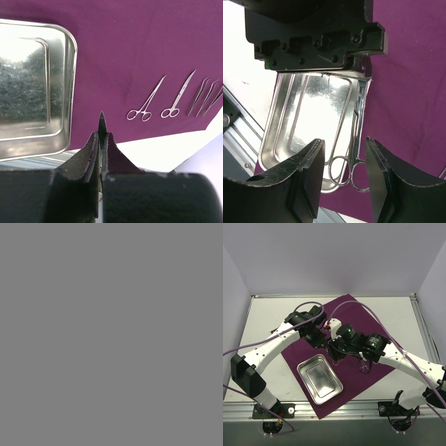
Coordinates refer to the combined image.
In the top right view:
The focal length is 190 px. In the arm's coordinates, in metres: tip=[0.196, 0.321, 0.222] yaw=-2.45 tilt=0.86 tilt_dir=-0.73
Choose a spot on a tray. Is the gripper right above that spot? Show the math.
Tray: pixel (312, 112)
Going straight down, the gripper lands at: (362, 123)
Gap right in the picture ~ -0.097 m
Gap up in the picture ~ 0.021 m
Picture right, in the arm's axes = (cos(yaw), sin(yaw)) = (cos(-2.45), sin(-2.45)) = (-0.770, -0.638)
Picture up, in the arm's axes = (-sin(yaw), cos(yaw)) = (0.638, -0.770)
Move = gap right * picture right + gap up * picture up = -0.097 * (-0.770, -0.638) + 0.021 * (0.638, -0.770) = (0.088, 0.046) m
New position = tip + move = (0.196, 0.321) + (0.088, 0.046) = (0.284, 0.367) m
Distance to move = sqrt(0.088**2 + 0.046**2) = 0.099 m
Lined up (within 0.02 m)? 0.099 >= 0.02, so no
